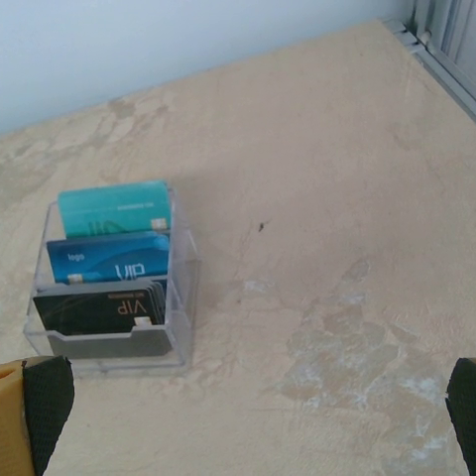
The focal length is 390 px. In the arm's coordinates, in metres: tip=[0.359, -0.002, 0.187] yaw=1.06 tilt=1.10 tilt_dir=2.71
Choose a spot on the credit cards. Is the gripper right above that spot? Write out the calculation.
Credit cards: at (113, 258)
Where the gripper would land: (305, 459)
Error right in the picture ≈ -0.123 m
Error up in the picture ≈ 0.121 m
Picture right, in the arm's axes = (cos(yaw), sin(yaw)) = (cos(1.06), sin(1.06)) = (0.489, 0.872)
Picture up, in the arm's axes = (-sin(yaw), cos(yaw)) = (-0.872, 0.489)
Move = error right × picture right + error up × picture up = -0.123 × (0.489, 0.872) + 0.121 × (-0.872, 0.489) = (-0.166, -0.048) m
New position = tip + move = (0.359, -0.002) + (-0.166, -0.048) = (0.193, -0.050) m
Distance to move = √((-0.166)² + (-0.048)²) = 0.173 m
Lined up (within 0.02 m)? 0.173 ≥ 0.02, so no
